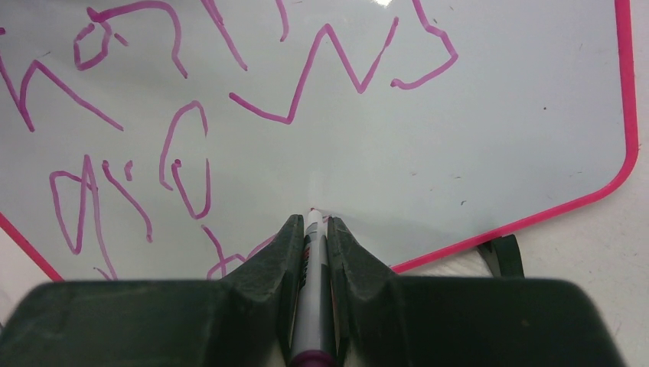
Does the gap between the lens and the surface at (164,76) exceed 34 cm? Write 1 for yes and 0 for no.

0

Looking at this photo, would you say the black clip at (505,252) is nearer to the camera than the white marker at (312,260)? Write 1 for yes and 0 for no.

0

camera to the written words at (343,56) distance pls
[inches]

About 6.5 in.

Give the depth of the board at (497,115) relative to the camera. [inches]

About 6.9 in.

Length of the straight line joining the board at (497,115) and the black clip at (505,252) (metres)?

About 0.080 m.

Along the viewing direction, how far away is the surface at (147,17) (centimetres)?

About 15.5 cm.

